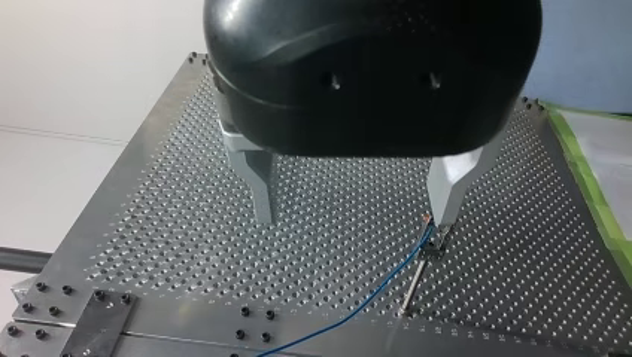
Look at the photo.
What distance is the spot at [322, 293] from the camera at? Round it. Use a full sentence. Looking through the camera, the spot at [322, 293] is about 58 cm away.
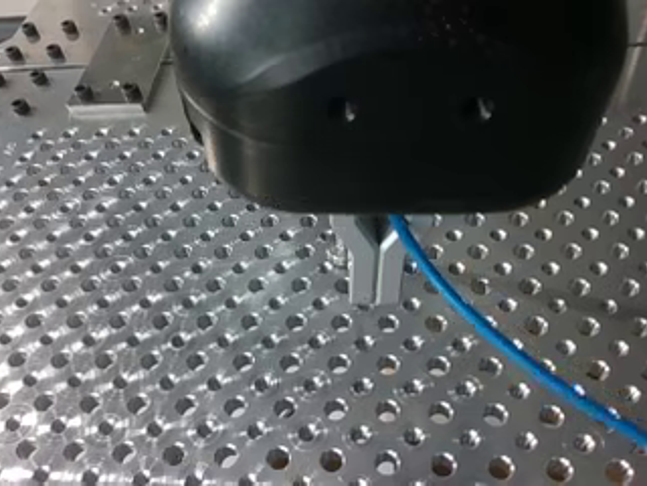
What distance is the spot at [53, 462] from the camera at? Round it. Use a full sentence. Looking through the camera, the spot at [53, 462] is about 24 cm away.
